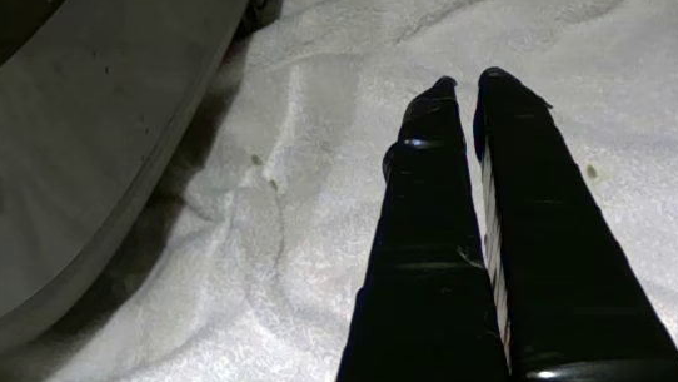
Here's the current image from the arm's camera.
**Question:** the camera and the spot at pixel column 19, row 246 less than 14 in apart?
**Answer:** Yes.

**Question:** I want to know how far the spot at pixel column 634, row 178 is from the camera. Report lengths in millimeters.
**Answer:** ~365 mm.

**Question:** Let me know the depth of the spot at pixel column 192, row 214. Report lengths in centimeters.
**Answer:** ~38 cm.

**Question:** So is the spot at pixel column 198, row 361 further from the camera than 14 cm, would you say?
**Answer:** Yes.

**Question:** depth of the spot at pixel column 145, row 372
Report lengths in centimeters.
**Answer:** ~33 cm.

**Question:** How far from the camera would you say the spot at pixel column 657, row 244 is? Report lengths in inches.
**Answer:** ~14 in.

